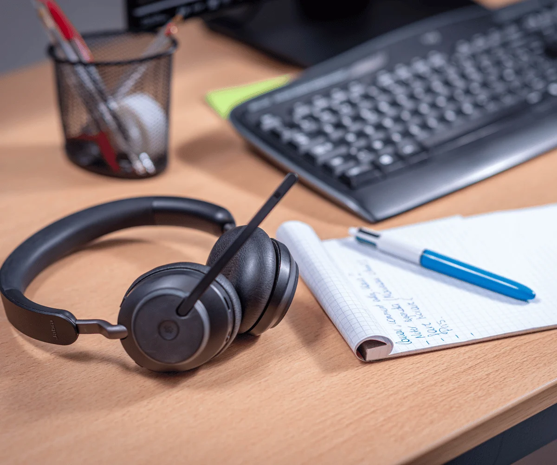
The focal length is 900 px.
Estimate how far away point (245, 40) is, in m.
0.914
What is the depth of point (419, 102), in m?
0.743
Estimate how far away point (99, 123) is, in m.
0.681
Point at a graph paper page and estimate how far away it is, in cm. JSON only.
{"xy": [332, 288], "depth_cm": 55.9}
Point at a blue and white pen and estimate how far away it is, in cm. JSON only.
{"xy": [442, 264], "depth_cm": 58.7}
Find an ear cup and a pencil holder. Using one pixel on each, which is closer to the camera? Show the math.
Ear cup: pixel (172, 328), depth ≈ 49.3 cm
Pencil holder: pixel (117, 103), depth ≈ 67.7 cm
Compare the depths: 49.3 < 67.7
Answer: ear cup
